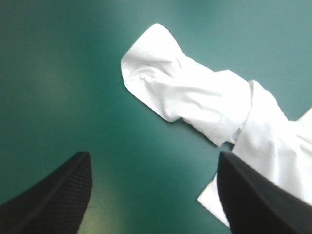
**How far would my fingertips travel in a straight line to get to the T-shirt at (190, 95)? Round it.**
11 inches

